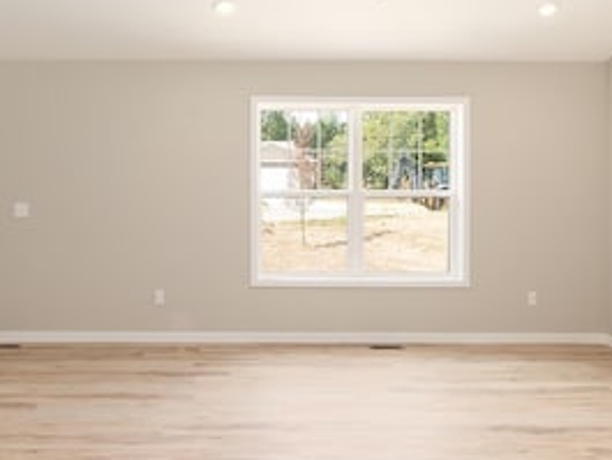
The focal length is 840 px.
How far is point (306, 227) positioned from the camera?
7230 millimetres

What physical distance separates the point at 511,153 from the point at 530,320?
1379 millimetres

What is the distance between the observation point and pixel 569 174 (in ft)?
24.1

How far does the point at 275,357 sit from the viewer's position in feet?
21.2

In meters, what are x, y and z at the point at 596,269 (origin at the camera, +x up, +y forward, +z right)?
(-0.31, 7.40, 2.34)

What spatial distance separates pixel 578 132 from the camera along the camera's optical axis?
7340mm

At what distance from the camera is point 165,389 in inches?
212

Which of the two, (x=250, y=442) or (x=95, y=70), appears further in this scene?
(x=95, y=70)

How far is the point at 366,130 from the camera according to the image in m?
7.29

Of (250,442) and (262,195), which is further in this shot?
(262,195)

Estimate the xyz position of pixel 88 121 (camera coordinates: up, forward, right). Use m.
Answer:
(0.90, 6.72, -1.80)

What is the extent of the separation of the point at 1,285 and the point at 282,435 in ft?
10.7

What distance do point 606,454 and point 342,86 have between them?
3.67 m

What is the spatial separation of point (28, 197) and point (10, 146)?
1.48ft

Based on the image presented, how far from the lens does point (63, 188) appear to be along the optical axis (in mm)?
6711

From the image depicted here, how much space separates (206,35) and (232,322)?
2.34 m

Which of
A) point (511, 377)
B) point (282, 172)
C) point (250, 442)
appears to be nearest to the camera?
point (250, 442)

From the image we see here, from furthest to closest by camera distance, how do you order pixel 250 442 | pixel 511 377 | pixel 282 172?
pixel 282 172, pixel 511 377, pixel 250 442

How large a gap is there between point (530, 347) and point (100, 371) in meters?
3.47

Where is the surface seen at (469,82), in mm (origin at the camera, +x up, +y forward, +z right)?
(1233, 7215, 1325)

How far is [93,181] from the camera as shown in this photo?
675cm

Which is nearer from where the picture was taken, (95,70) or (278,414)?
(278,414)

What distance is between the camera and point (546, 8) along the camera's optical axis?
20.5ft
